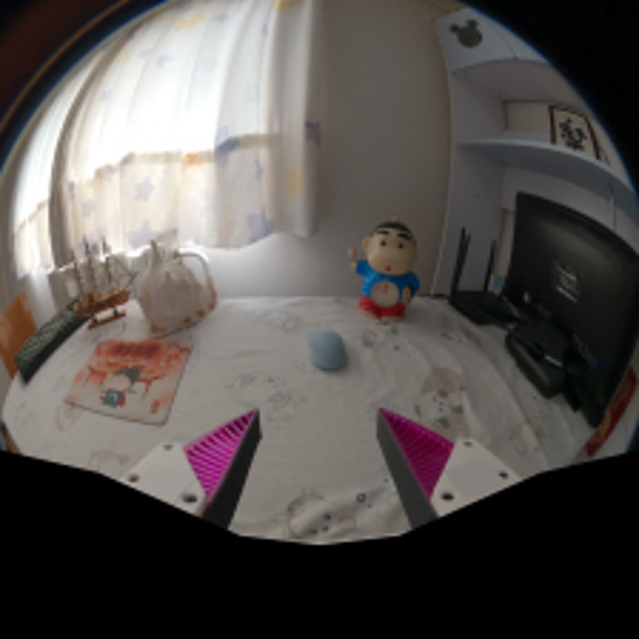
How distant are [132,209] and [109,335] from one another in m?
0.43

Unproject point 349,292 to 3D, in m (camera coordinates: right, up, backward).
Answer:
(0.108, 0.095, -0.906)

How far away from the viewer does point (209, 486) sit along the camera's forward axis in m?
0.07

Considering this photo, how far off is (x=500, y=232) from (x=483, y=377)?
0.72 m

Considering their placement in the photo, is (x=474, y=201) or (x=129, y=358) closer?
(x=129, y=358)

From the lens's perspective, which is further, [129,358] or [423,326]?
[423,326]

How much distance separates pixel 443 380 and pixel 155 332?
1.877ft

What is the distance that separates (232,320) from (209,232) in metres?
0.32

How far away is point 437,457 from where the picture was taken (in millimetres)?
87

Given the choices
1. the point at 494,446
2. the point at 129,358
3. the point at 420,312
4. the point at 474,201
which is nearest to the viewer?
the point at 494,446

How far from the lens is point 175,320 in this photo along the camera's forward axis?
1.498 ft

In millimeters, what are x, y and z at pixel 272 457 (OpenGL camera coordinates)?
(-57, -169, -265)

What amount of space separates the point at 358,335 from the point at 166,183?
30.28 inches

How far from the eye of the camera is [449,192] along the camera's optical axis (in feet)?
2.32

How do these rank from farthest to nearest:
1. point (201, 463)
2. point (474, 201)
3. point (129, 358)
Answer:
point (474, 201), point (129, 358), point (201, 463)

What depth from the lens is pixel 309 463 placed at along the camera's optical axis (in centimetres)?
26.2

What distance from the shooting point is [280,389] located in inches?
14.43

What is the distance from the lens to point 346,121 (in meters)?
0.60

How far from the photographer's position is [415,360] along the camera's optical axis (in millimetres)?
439

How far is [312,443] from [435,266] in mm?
806

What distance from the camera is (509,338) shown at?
45.2cm

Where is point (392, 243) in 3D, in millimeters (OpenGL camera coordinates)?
(145, 149, -471)

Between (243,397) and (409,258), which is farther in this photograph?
(409,258)
